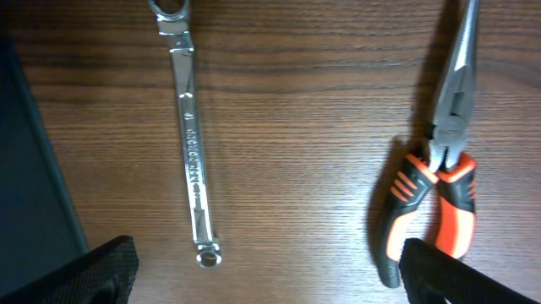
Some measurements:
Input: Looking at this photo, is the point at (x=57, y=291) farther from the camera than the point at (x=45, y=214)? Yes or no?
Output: No
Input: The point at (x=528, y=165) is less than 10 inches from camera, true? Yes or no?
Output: Yes
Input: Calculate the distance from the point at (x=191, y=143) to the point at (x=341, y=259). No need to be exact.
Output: Just about 5 inches.
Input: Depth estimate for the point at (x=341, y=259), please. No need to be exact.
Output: I'd say 7 inches.
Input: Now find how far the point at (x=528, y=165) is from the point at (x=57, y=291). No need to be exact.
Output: Around 9 inches.
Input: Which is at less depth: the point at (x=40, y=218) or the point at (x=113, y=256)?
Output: It looks like the point at (x=113, y=256) is nearer.
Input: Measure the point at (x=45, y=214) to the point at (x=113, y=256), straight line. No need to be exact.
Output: Looks like 4 inches.
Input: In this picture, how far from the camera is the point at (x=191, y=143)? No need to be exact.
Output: The point at (x=191, y=143) sits about 6 inches away.
